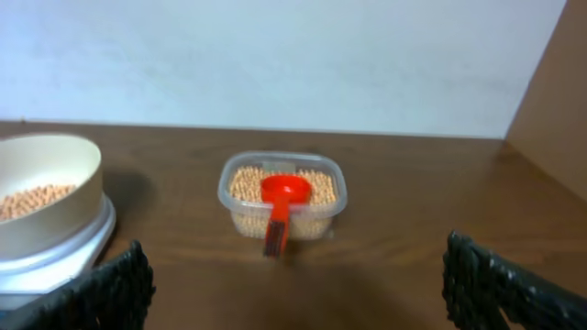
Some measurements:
- lateral correction for the scale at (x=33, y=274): left
- the bowl at (x=46, y=159) side-to-side offset from the gripper axis: 31.4 centimeters left
- the scoop from gripper fingertips: 29.3 centimeters
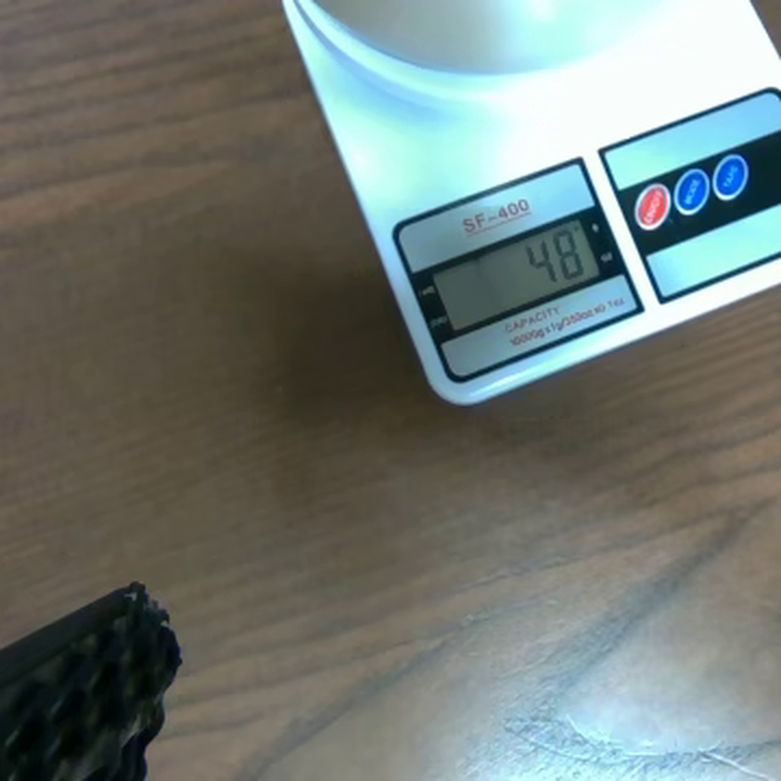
- lateral correction for the display at (x=541, y=263): right
- the scale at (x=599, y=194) side-to-side offset from the gripper axis: 3.6 centimeters right
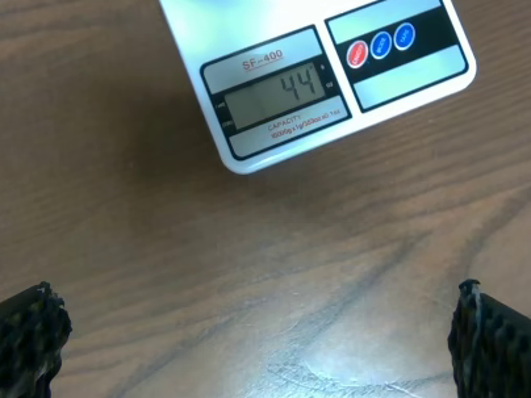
- lateral correction for the display at (x=287, y=91): right
- the scale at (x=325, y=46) side-to-side offset from the gripper axis: 3.6 centimeters right
